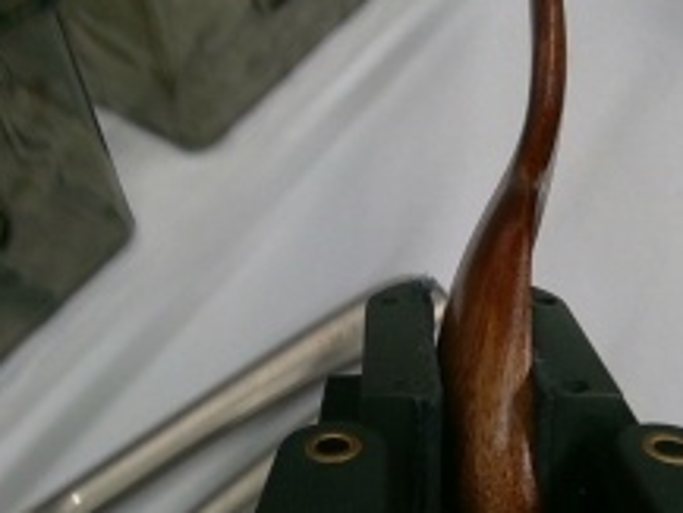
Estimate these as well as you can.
Prompt: Depth estimate for the wooden spoon at x=495, y=391, please.
Response: 0.080 meters.

Prompt: how far is the wooden spoon at x=495, y=391 from the point at x=180, y=303 in real life
Response: 0.130 meters.

Prompt: i need the depth for the point at x=20, y=451
Response: 0.170 meters.

Prompt: Which sits further from the lens, the point at x=73, y=7 or the point at x=39, y=479?
Response: The point at x=73, y=7.

